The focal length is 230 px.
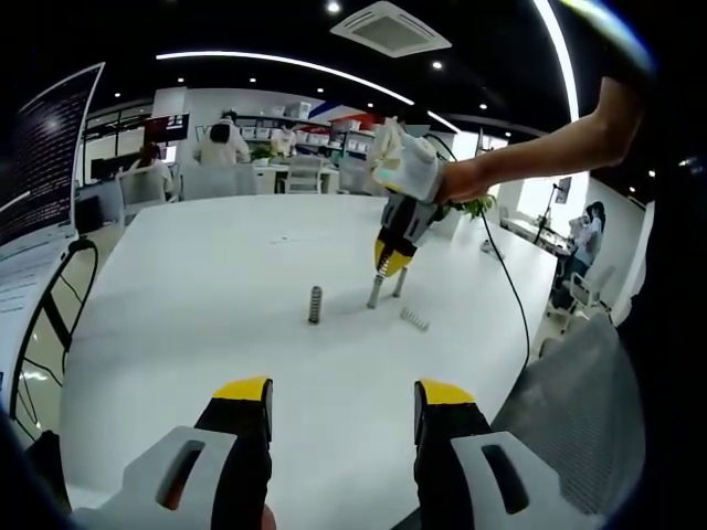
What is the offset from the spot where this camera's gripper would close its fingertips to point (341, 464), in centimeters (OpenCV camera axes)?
(-0.9, 11.2, 4.4)

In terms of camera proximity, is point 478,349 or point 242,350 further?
point 478,349

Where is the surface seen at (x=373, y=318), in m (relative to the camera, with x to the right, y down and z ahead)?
(0.041, 0.068, 0.361)

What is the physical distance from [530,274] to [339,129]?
4.059 meters

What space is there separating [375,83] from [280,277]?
473.5cm

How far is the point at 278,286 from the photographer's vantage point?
1.302 feet

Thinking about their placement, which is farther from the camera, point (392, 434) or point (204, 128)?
point (204, 128)

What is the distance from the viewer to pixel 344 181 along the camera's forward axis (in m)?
2.290

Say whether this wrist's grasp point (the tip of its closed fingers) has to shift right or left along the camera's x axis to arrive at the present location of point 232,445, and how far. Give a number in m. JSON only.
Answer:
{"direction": "left", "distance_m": 0.038}

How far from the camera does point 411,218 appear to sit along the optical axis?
0.317 m

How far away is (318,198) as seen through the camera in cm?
114.6

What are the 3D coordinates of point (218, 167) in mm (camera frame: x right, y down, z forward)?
(-686, -573, 1007)

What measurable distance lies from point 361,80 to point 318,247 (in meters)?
4.442

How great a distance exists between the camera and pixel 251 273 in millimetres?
420

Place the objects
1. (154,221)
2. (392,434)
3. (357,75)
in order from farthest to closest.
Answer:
(357,75)
(154,221)
(392,434)

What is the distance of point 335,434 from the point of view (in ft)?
0.615

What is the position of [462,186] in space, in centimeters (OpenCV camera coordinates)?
(15.3, -11.9, 26.9)

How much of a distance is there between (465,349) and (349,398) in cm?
20.6

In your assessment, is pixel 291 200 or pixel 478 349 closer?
pixel 478 349

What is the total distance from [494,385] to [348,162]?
2425 mm

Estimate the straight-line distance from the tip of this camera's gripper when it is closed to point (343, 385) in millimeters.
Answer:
144

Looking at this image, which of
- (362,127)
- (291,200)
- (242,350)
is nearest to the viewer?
(242,350)

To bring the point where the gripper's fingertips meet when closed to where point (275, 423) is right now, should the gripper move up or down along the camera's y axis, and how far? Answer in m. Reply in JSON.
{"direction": "down", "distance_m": 0.085}

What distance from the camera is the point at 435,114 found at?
14.749 ft

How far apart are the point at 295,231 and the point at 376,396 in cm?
53.1

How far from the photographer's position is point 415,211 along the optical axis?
30.1 cm

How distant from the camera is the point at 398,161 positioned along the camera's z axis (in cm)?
24.7
